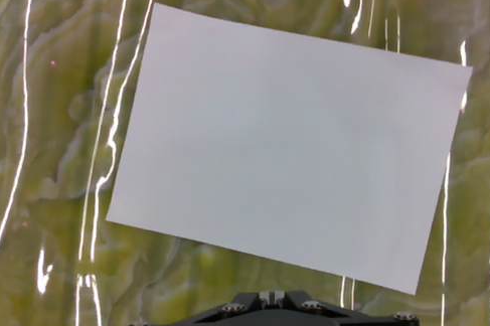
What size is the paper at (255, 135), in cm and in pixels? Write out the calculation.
Physical size ≈ 30.2 cm
Edges: (133, 106), (441, 181)
Size in the image = √((441 − 133)² + (181 − 106)²) = 317 px
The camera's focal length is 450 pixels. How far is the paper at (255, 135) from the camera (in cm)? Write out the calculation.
Distance = focal length × physical size / size in the image = 450 × 30.2 / 317 = 42.9 cm
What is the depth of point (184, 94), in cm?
43.8
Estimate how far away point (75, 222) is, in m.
0.441
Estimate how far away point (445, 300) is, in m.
0.427
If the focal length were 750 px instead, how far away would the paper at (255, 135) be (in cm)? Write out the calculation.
Distance = focal length × physical size / size in the image = 750 × 30.2 / 317 = 71.5 cm
